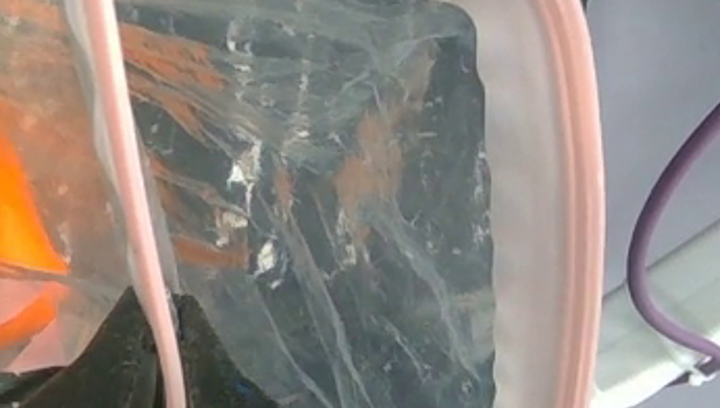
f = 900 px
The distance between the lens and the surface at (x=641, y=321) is 21.2 inches.
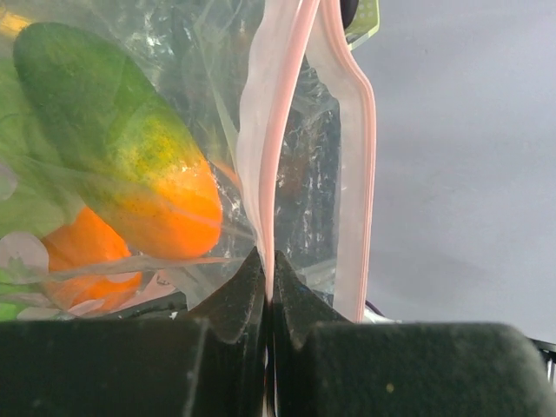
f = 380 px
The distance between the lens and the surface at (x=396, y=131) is 31.5 inches.
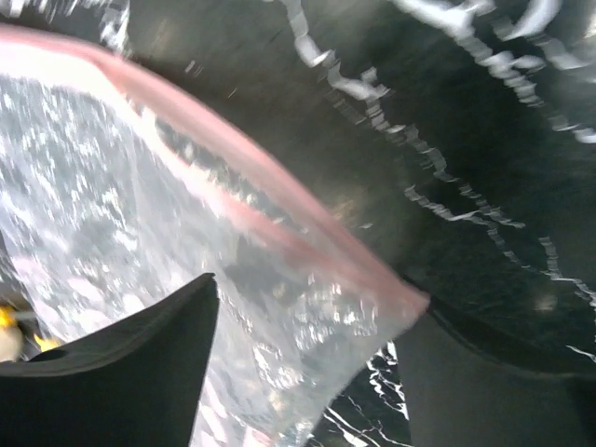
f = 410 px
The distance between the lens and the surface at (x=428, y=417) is 3.9 inches.
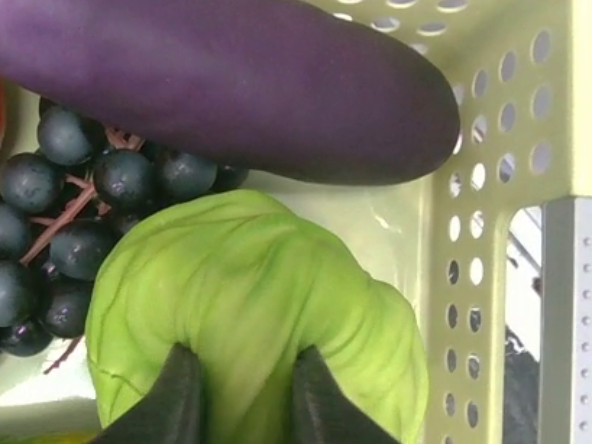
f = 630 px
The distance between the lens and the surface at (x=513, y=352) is 9.4 inches.
